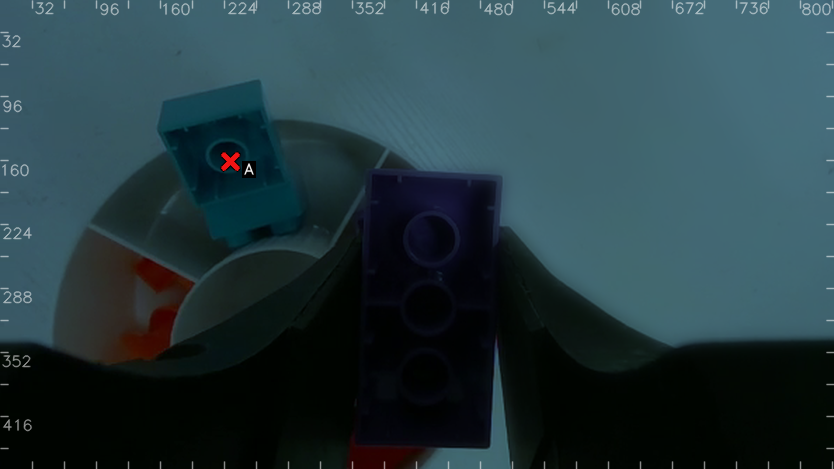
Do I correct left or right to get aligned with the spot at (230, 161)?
Left
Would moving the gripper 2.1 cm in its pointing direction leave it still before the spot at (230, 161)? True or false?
True
